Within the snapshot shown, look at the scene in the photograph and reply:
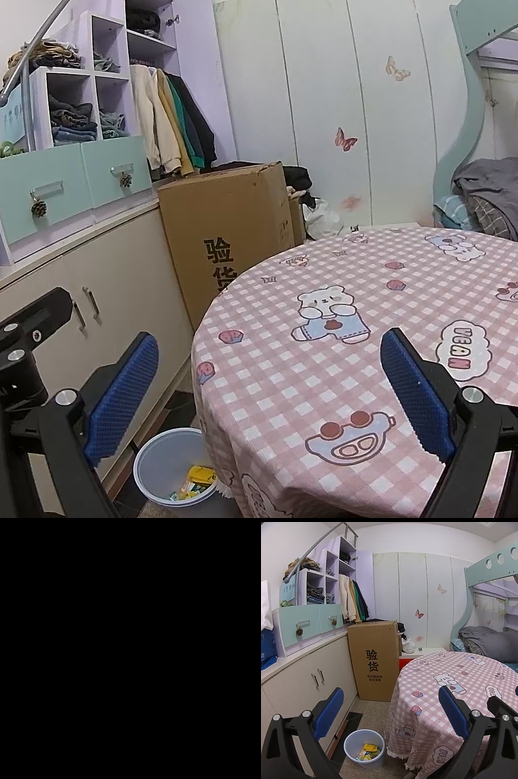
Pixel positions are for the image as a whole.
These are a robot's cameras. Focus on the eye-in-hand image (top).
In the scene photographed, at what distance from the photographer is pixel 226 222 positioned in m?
1.107

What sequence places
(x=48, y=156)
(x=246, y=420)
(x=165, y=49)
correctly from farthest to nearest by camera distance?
(x=165, y=49) > (x=48, y=156) > (x=246, y=420)

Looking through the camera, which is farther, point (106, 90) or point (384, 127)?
point (384, 127)

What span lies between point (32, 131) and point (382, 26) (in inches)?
67.28

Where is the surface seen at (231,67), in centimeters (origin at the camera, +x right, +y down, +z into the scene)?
(-16.7, -108.6, 151.4)

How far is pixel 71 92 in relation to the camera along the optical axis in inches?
35.98

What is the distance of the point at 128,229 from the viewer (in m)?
1.007

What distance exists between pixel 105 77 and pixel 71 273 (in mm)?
809

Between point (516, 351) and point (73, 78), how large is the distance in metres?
1.358

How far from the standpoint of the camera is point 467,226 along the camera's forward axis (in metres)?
1.192

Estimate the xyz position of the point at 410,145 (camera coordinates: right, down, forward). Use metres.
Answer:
(0.823, -0.611, 1.449)

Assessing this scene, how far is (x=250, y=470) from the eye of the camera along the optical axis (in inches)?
8.24

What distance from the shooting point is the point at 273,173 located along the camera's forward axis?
1120mm

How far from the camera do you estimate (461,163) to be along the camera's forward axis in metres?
1.377

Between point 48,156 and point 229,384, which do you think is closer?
point 229,384

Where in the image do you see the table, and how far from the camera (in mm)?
(491, 291), 317 mm

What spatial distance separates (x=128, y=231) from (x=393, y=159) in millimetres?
1363

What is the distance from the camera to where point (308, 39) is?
1.359 m
